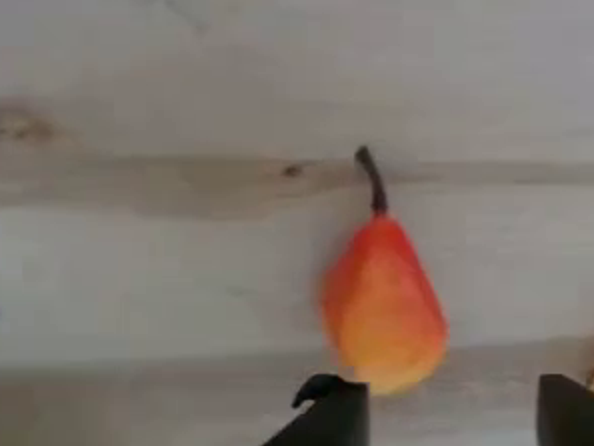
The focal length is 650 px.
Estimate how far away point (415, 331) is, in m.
0.136
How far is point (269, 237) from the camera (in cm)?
14.6
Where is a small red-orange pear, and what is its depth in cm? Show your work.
Pixel: (383, 317)
Opposite edges: (322, 297), (415, 254)
Span in pixels = √((415 - 322)² + (297 - 254)²) = 102 px
Real span ≈ 2.2 cm
Depth = focal length · real span / span in pixels = 650 · 2.2 / 102 = 14.0 cm
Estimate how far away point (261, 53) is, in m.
0.132
